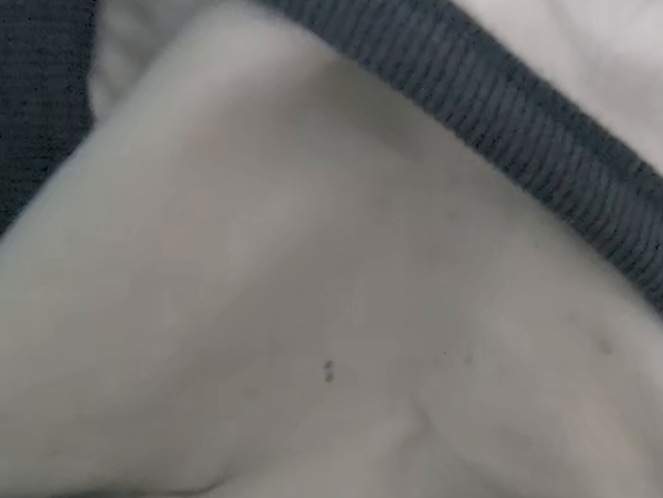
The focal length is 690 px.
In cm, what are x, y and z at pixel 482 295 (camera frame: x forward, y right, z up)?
(9.4, 2.2, -0.6)

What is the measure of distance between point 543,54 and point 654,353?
4.1cm

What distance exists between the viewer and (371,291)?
9.6 cm

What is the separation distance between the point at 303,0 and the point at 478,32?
23mm

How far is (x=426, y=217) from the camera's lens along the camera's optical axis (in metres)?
0.095

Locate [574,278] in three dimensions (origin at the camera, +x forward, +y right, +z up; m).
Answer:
(0.091, 0.034, -0.004)

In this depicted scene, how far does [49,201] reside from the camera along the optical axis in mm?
95

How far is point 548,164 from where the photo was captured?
89 mm

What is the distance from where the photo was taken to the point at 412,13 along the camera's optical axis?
8.9 cm

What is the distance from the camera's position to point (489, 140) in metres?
0.090

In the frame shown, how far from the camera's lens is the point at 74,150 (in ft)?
0.334

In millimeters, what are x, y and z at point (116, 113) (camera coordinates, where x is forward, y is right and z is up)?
(95, -27, 16)

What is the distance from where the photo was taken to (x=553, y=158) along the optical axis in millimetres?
88

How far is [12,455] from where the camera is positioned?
3.78 inches
